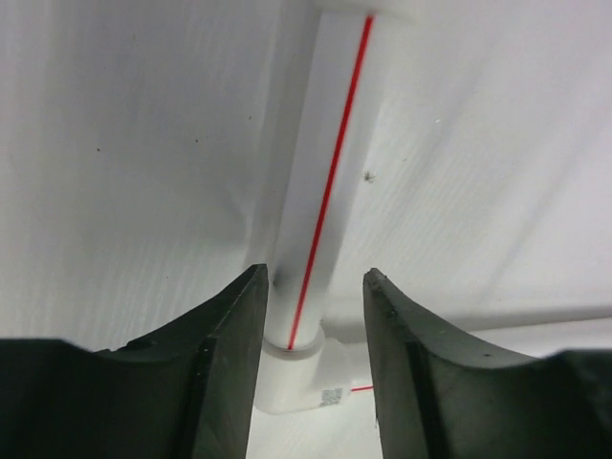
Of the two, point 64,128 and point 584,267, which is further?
point 584,267

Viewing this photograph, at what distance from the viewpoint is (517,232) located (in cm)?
21.3

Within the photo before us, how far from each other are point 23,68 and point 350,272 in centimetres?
15.0

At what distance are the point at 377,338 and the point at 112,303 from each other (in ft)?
0.376

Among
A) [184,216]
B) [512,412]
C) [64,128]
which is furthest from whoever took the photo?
[184,216]

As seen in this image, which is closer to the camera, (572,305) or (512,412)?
(512,412)

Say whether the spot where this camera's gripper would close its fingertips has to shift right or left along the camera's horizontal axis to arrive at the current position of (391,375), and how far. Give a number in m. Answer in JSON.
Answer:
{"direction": "right", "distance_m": 0.019}

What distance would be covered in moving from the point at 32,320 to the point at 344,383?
14.1 centimetres

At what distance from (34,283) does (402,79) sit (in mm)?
166

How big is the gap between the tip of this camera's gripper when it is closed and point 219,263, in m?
0.044

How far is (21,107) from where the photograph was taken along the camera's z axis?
0.116 metres

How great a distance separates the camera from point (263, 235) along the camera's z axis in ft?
0.535

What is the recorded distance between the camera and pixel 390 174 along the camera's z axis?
169 mm

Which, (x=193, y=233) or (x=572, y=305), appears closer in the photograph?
(x=193, y=233)

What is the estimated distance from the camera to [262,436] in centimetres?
23.9

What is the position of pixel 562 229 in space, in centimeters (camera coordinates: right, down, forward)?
(15.2, 0.0, 22.4)

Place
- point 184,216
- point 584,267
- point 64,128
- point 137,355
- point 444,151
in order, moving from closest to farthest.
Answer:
1. point 137,355
2. point 64,128
3. point 184,216
4. point 444,151
5. point 584,267

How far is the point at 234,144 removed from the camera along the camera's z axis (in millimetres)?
141

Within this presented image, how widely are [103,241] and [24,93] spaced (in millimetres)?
56

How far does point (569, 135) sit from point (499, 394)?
19.3 cm

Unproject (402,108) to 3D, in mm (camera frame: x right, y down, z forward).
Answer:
(38, -50, 154)

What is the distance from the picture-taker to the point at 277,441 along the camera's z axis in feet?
0.808

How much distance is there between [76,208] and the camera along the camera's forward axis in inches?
5.34

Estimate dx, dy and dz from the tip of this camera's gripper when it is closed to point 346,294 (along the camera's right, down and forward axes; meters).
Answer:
(0.018, 0.014, 0.047)

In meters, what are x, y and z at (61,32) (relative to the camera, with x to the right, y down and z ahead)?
(-0.074, -0.059, 0.110)

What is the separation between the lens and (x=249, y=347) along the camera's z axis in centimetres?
11.6

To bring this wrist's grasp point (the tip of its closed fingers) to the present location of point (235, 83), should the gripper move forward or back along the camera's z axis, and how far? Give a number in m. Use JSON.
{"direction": "back", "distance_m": 0.019}
